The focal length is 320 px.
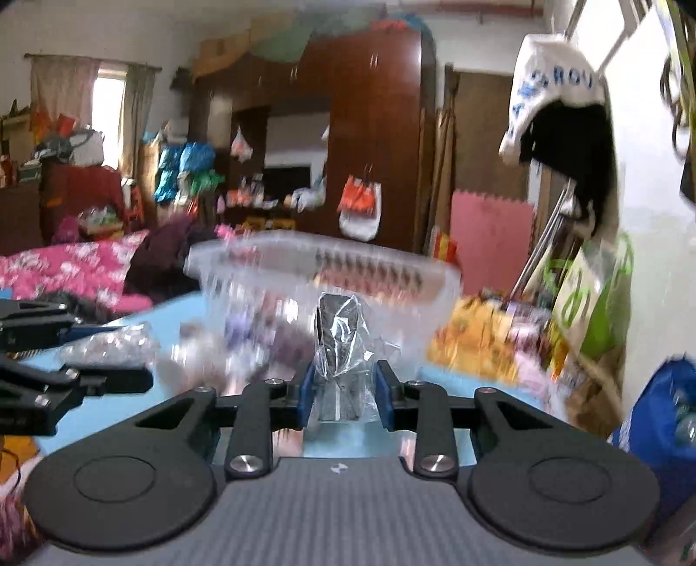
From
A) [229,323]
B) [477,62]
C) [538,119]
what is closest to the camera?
[229,323]

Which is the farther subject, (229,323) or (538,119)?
(538,119)

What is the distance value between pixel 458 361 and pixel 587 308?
1.317 feet

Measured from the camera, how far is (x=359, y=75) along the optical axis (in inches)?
87.84

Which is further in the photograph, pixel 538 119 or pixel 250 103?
pixel 250 103

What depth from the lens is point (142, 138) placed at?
296.9 centimetres

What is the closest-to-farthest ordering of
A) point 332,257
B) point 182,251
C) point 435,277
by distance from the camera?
point 435,277, point 332,257, point 182,251

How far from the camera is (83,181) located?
2150mm

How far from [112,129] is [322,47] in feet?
8.085

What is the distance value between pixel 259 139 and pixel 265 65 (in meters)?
0.865

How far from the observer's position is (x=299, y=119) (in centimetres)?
305.0

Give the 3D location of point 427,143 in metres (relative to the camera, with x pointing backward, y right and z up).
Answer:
(-2.339, 0.660, 1.183)

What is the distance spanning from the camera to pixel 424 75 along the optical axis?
2136 millimetres

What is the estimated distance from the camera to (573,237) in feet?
4.253

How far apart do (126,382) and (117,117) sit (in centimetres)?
405.6

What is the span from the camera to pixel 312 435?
10.74 inches

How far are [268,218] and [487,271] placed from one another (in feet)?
6.731

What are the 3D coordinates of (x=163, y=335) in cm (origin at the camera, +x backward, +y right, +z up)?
(-40.4, -25.3, -6.1)

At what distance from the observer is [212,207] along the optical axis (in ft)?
9.952

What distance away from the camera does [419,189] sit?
2337 millimetres

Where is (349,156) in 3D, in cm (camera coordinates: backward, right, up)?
(-247.3, 4.5, 109.3)

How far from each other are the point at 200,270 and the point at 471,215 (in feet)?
8.565

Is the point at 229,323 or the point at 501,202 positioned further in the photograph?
the point at 501,202
